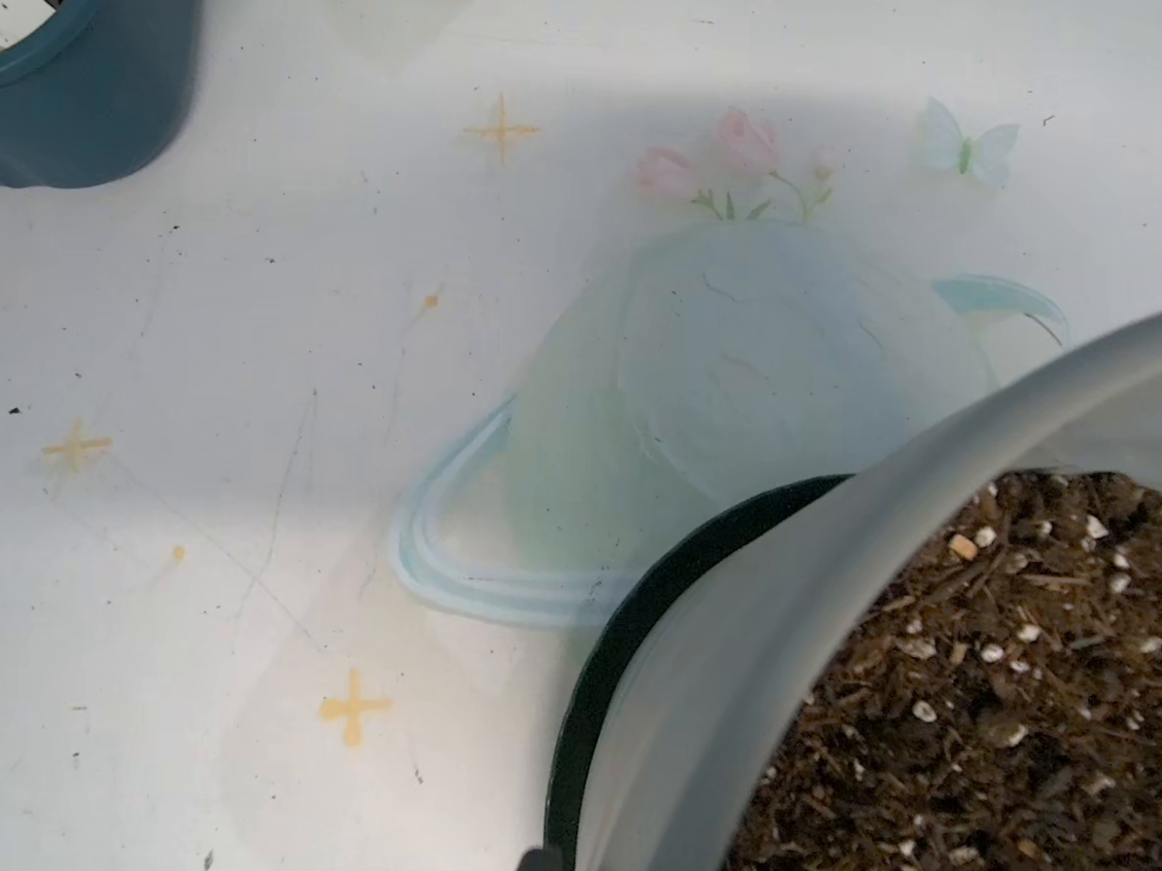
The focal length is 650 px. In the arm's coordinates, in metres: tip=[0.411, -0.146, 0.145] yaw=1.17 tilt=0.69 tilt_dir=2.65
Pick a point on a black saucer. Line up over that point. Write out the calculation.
Black saucer: at (596, 667)
Where the gripper would land: (577, 732)
Offset right in the image ~ 0.007 m
Offset up in the image ~ 0.019 m
Image right, in the arm's axes = (cos(yaw), sin(yaw)) = (cos(1.17), sin(1.17)) = (0.390, 0.921)
Image up, in the arm's axes = (-sin(yaw), cos(yaw)) = (-0.921, 0.390)
Move = offset right * image right + offset up * image up = 0.007 * (0.390, 0.921) + 0.019 * (-0.921, 0.390) = (-0.015, 0.014) m
Goal = tip + move = (0.411, -0.146) + (-0.015, 0.014) = (0.396, -0.132) m
Length of the move = sqrt((-0.015)**2 + 0.014**2) = 0.021 m
Lined up before moving (within 0.02 m)? 0.021 >= 0.02, so no
